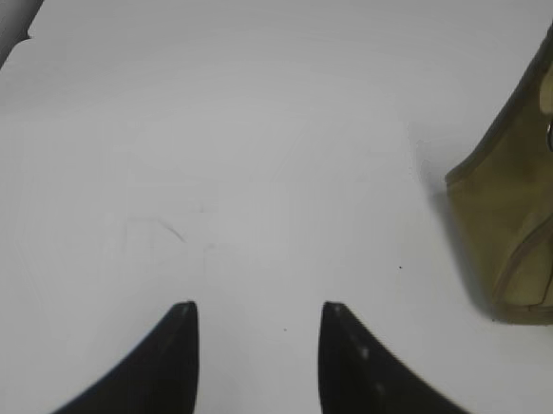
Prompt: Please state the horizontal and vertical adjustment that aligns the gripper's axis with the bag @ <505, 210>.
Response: right 206 millimetres, down 62 millimetres

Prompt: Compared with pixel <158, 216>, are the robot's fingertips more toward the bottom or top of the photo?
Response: bottom

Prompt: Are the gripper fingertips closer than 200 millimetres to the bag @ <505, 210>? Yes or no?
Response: no

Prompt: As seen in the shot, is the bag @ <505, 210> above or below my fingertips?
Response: above

